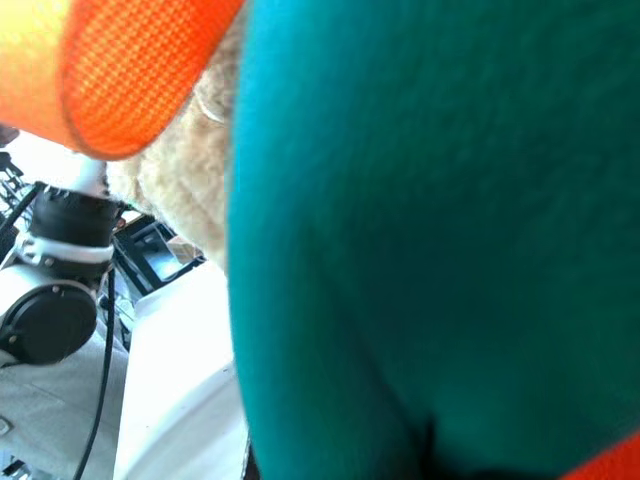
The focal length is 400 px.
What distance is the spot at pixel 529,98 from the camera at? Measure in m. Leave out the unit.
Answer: 0.054
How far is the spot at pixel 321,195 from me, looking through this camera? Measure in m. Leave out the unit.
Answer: 0.062
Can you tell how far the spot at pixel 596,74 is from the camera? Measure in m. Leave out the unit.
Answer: 0.052
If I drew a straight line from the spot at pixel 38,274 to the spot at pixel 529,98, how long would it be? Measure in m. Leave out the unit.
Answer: 0.319
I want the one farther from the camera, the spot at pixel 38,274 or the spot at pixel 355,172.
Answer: spot at pixel 38,274
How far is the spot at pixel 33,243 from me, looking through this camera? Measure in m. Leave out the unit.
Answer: 0.278
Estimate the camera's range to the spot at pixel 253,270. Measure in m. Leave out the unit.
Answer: 0.068
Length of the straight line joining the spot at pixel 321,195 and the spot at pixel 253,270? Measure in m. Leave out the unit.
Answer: 0.018
